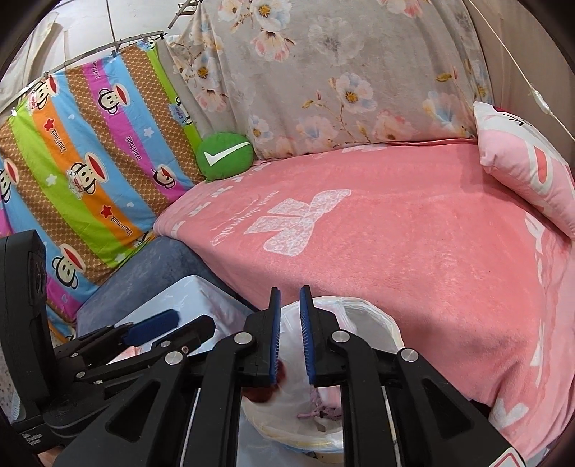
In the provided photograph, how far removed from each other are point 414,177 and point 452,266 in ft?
1.053

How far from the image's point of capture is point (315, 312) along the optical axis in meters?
0.100

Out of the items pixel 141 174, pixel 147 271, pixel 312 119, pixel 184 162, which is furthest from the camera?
pixel 184 162

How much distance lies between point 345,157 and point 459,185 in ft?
1.567

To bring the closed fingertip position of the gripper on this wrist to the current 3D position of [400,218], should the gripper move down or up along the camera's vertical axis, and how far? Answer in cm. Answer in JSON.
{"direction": "up", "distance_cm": 8.5}

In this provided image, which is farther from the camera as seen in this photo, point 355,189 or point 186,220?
point 186,220

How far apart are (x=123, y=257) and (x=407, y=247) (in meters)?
1.260

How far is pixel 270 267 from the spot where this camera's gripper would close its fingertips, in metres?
0.341

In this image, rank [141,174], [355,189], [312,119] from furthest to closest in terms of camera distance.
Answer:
[141,174]
[312,119]
[355,189]

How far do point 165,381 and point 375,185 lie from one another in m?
0.606

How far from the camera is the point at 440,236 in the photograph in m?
0.340

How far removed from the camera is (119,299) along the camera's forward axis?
690 mm

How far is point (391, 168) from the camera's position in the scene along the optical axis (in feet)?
1.961

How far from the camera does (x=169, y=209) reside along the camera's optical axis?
111.7 centimetres

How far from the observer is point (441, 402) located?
0.046m

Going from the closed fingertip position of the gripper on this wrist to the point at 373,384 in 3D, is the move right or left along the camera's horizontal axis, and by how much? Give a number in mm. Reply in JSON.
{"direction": "right", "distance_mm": 25}

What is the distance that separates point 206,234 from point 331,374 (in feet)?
2.266

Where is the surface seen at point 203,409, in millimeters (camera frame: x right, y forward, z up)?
(-24, 46, -47)

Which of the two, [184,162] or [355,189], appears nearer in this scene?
[355,189]

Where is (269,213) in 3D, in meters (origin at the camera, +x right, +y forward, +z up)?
(-0.056, 0.653, 0.084)

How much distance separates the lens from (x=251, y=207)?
2.436ft

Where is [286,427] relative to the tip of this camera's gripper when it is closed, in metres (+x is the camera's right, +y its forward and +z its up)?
(-0.005, 0.096, -0.217)

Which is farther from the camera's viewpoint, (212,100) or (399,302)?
(212,100)

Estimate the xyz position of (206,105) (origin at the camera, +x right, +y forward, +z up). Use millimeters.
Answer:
(-491, 1076, 811)

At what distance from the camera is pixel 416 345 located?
28.0cm

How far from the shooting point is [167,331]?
0.172 metres

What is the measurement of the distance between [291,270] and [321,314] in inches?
13.07
